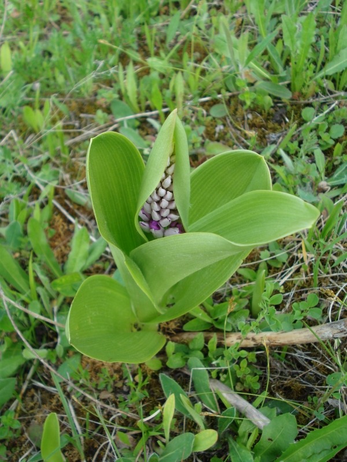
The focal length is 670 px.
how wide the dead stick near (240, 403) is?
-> 1.1 cm
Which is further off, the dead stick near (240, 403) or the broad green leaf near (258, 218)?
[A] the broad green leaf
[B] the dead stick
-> B
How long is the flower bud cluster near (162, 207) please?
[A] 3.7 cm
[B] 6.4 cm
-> B
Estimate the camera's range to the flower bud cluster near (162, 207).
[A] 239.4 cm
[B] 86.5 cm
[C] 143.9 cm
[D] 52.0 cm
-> D
